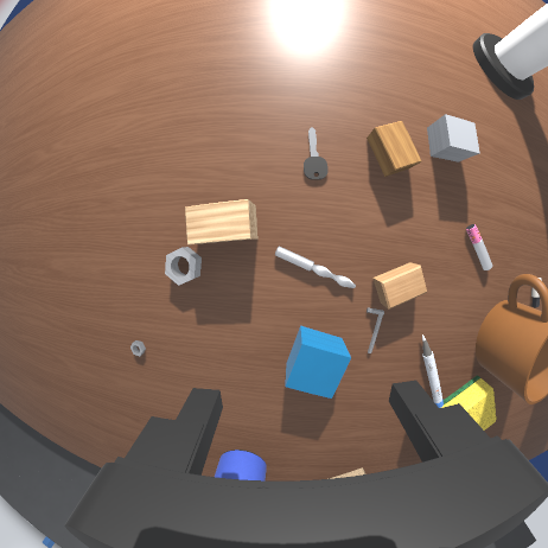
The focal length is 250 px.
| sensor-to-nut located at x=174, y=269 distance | 7.6 inches. |
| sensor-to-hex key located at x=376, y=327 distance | 7.6 inches. |
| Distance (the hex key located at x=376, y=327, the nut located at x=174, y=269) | 6.7 inches. |
